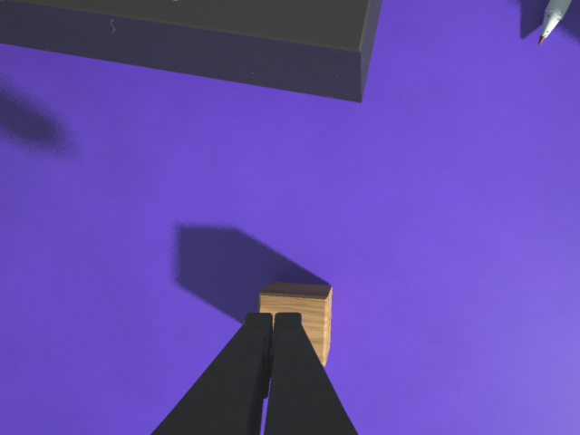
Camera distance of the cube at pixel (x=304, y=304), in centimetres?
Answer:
20.8
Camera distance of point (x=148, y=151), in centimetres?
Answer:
25.2
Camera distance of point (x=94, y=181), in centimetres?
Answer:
25.8
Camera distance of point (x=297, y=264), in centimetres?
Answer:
24.1
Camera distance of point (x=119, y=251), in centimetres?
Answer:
25.6
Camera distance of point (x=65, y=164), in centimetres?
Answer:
26.0
